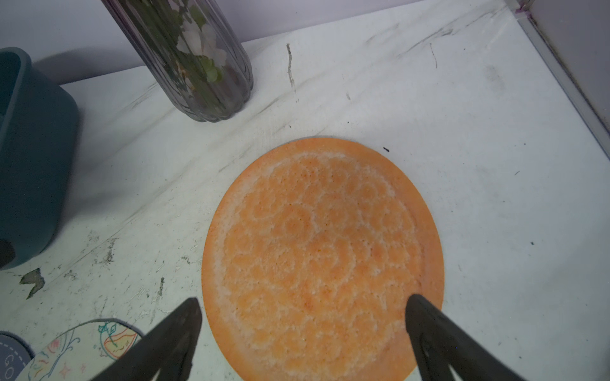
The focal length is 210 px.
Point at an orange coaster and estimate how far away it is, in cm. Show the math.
Location: (322, 249)
Endpoints: (202, 259), (442, 259)
Size in the image = 442 − 202 = 240 px
Physical size ≈ 22.0 cm
Depth = focal length × physical size / size in the image = 210 × 22.0 / 240 = 19.2 cm
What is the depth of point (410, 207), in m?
0.20
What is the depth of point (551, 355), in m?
0.16
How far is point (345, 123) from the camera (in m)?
0.24
